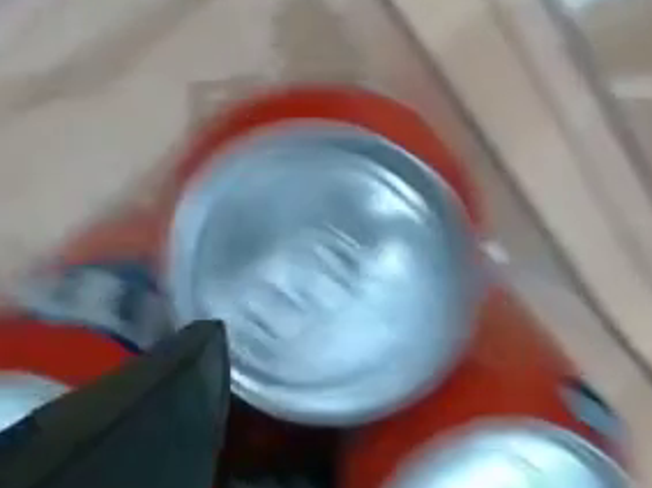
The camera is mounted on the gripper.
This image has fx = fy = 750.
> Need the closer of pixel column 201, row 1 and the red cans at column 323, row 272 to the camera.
red cans at column 323, row 272
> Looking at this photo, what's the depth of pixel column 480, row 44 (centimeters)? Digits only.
24
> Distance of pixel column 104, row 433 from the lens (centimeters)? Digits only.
7
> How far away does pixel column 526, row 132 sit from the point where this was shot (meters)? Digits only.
0.25
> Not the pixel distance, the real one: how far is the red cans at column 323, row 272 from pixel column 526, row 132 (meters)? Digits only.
0.13
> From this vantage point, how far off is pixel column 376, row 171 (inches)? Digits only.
5
